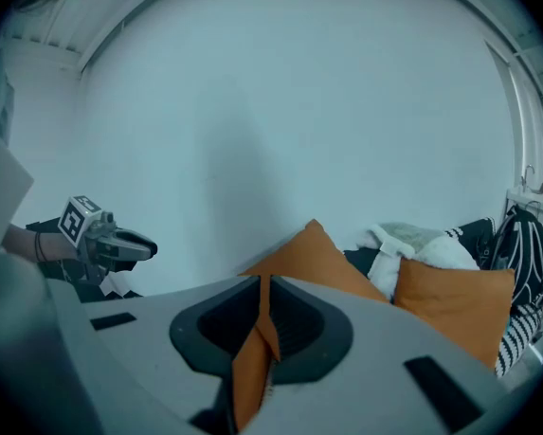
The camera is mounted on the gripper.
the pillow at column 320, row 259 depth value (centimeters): 44.0
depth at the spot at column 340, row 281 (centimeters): 38.6
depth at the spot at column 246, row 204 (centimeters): 57.4
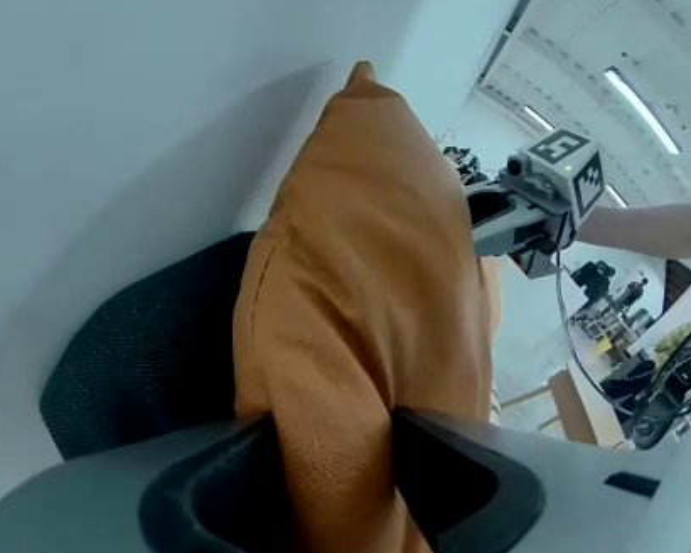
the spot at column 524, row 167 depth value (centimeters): 24.6
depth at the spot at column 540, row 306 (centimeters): 266.9
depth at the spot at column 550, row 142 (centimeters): 23.3
